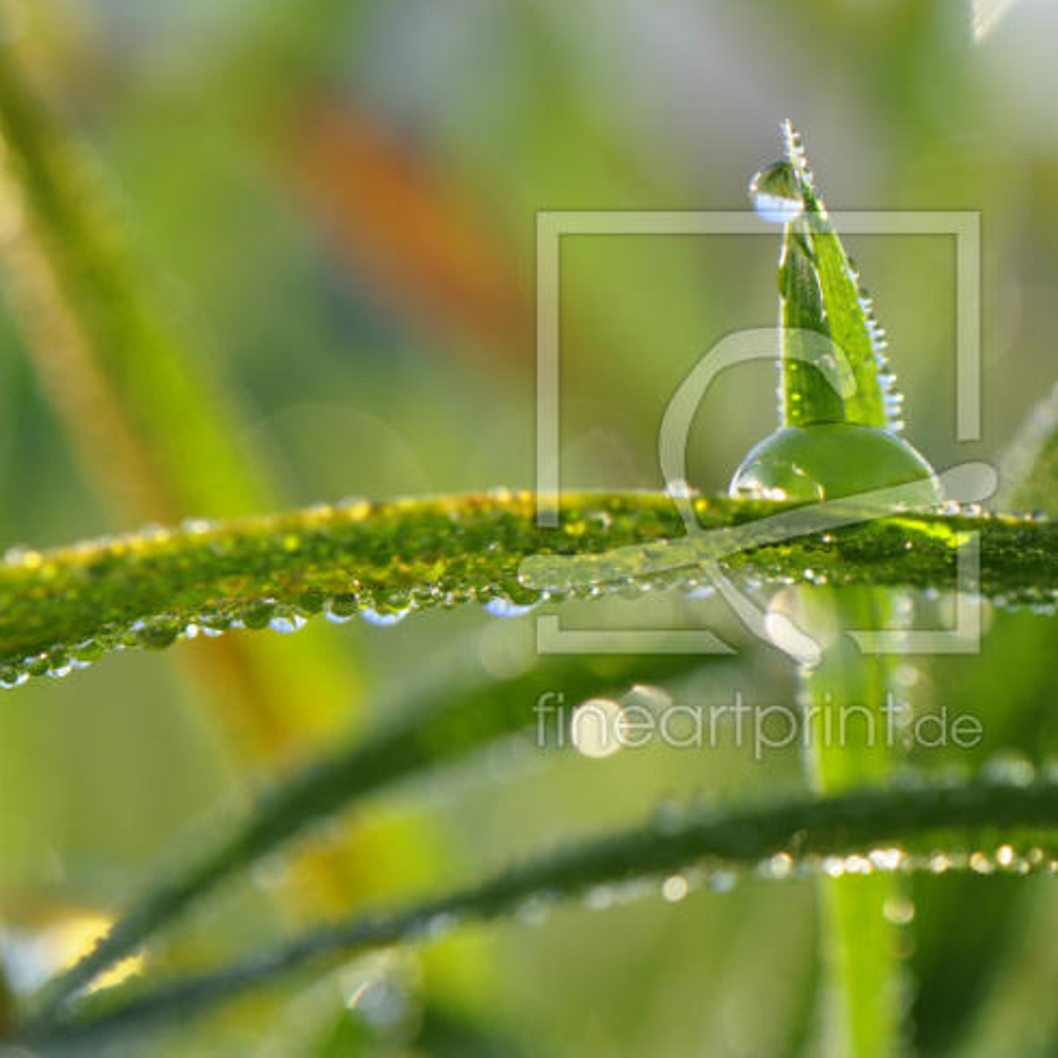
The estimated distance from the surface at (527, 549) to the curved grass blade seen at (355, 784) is 2cm.
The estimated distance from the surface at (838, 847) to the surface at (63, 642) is 2cm.
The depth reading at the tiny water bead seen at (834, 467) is 5cm.
